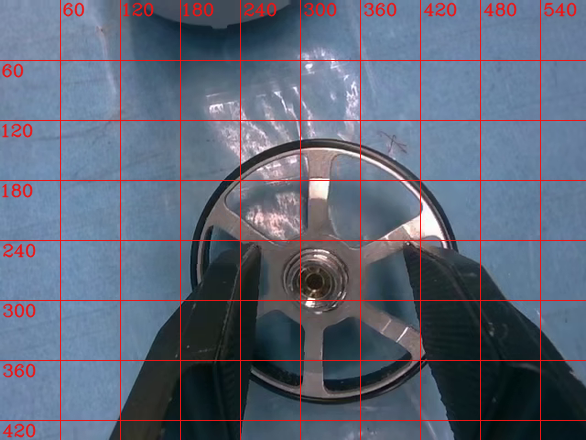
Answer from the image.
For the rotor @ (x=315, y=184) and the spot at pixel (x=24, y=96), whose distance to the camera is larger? spot at pixel (x=24, y=96)
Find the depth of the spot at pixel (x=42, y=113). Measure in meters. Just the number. 0.142
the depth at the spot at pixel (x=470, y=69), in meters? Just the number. 0.142
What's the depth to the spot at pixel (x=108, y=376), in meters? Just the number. 0.132
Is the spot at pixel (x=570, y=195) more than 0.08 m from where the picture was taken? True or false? True
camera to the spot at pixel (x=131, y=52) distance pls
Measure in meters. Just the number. 0.144
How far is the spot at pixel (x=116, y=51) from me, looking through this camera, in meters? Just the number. 0.144
